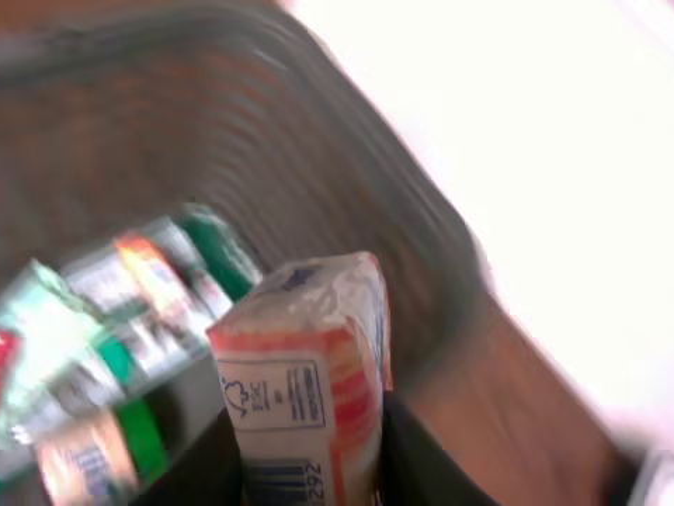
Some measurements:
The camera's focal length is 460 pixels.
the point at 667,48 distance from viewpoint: 393 millimeters
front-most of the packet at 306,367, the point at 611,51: the packet at 306,367
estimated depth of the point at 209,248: 498 millimeters
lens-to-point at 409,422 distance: 78 millimeters
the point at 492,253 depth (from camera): 627 millimeters
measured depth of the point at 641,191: 464 millimeters
